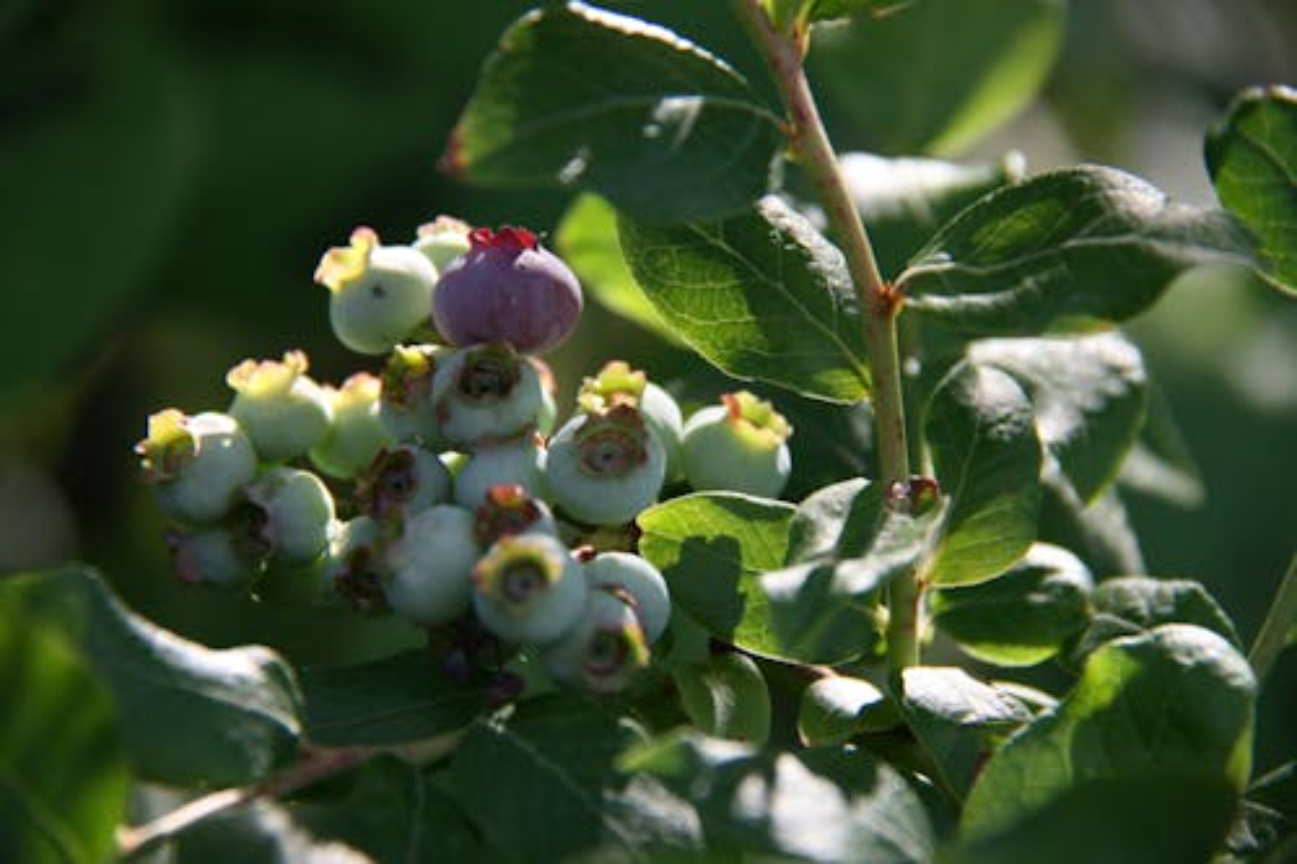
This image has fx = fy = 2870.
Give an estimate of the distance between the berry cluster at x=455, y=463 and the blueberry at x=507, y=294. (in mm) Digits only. 16
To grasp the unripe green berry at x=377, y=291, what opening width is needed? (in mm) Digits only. 10
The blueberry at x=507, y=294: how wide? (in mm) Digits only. 13
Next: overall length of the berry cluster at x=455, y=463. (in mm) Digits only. 56
